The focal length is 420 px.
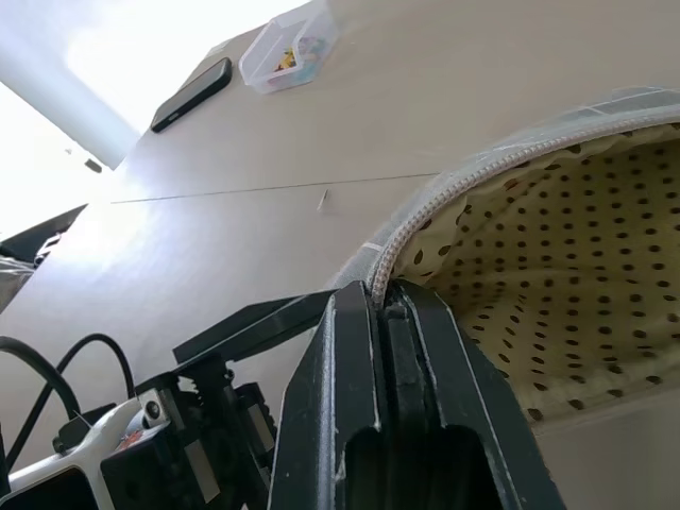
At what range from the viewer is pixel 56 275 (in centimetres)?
59.3

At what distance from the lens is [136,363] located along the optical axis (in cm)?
35.0

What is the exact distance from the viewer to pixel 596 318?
13.3 cm

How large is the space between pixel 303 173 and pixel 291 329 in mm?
269

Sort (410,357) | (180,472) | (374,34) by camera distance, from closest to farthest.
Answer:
(410,357) < (180,472) < (374,34)

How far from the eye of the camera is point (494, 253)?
0.486ft

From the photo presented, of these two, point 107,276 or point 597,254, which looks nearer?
point 597,254

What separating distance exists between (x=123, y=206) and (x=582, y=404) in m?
0.628

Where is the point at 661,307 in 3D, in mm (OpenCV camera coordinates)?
(99, 16, 125)

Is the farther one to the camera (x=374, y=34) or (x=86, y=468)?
(x=374, y=34)

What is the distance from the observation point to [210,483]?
0.134 metres

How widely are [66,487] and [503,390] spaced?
133 millimetres

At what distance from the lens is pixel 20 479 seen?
0.132 metres

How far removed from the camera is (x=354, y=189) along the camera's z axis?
330mm

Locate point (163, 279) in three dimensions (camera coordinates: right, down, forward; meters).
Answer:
(-0.170, 0.024, 0.415)

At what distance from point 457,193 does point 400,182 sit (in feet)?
0.732

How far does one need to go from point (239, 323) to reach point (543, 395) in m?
0.103

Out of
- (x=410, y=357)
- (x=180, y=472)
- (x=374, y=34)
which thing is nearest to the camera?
(x=410, y=357)

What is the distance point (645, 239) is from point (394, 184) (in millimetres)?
186

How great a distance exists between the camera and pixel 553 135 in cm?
8.5

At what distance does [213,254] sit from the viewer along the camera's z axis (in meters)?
0.391

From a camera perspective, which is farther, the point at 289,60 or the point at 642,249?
the point at 289,60

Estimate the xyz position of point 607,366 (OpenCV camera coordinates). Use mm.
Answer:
(84, 34, 128)
